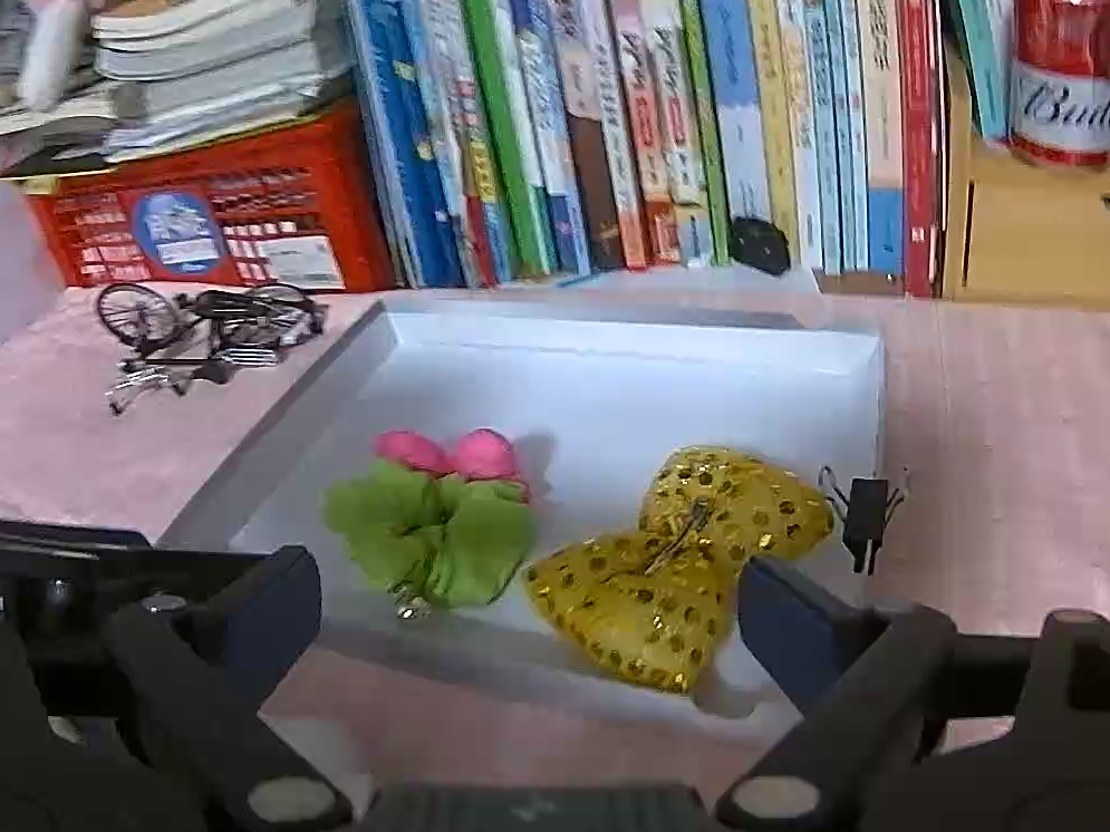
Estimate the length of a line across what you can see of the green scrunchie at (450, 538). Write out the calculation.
True span ≈ 5.0 cm
Edges: (415, 593), (436, 476)
Span in pixels = √((436 - 415)² + (593 - 476)²) = 119 px
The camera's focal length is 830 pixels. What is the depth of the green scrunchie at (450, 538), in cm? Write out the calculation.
Depth = focal length × true span / span in pixels = 830 × 5.0 / 119 = 34.9 cm
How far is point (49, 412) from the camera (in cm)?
53.8
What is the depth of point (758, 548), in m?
0.29
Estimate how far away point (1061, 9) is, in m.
0.33
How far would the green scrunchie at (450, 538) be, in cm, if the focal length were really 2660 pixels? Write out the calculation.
Depth = focal length × true span / span in pixels = 2660 × 5.0 / 119 = 111.8 cm
